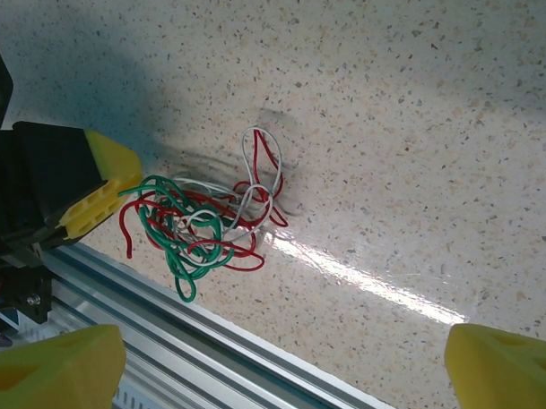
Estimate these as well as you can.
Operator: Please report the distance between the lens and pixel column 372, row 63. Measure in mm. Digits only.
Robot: 198
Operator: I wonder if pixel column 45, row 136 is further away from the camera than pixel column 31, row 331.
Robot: no
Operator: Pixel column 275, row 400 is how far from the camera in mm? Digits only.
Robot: 279
